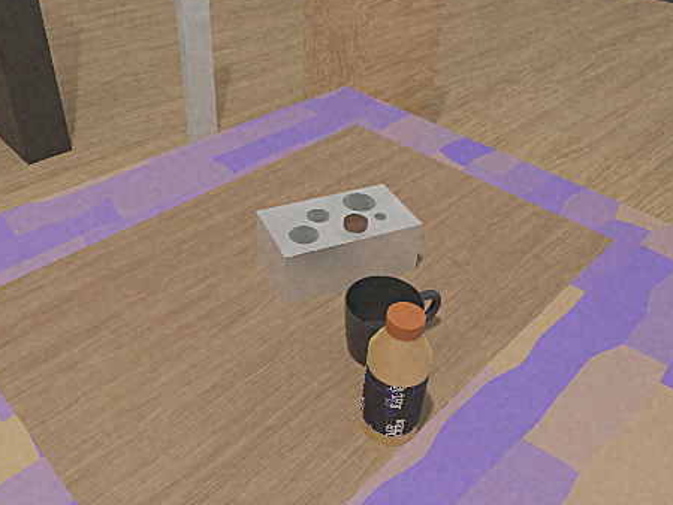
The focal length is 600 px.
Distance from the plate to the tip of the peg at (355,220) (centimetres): 0.7 centimeters
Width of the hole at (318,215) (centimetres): 2.7 centimeters
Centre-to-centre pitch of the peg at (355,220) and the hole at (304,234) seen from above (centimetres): 6.0 centimeters
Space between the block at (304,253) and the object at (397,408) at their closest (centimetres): 14.8 centimeters
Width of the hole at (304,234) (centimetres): 3.3 centimeters
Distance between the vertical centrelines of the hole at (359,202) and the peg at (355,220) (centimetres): 4.9 centimeters
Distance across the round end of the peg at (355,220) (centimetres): 2.7 centimeters
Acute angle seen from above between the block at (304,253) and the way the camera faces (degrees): 62°
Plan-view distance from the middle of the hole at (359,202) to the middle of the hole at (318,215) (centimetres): 5.7 centimeters
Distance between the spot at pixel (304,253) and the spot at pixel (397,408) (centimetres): 19.8 centimeters
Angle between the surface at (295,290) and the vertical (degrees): 0°
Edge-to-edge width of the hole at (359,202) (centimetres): 3.9 centimeters
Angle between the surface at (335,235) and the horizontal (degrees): 0°
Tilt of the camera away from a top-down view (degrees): 52°
